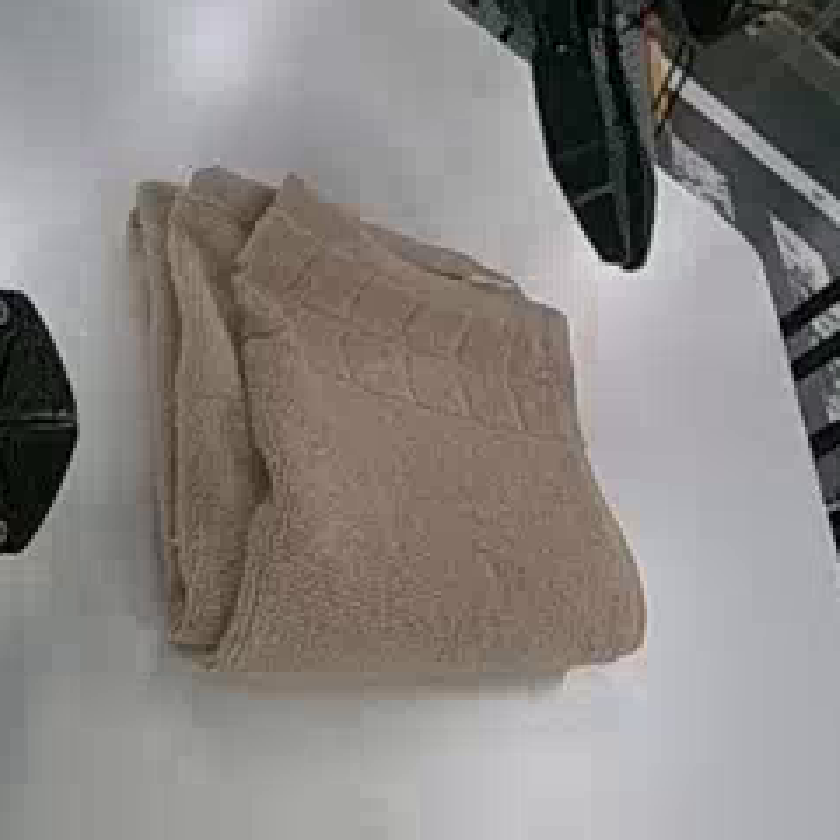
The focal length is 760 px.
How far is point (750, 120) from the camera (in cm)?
535.5
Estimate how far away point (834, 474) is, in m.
2.519
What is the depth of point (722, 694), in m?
0.355
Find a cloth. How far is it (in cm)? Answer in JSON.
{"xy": [386, 526], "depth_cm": 25.8}
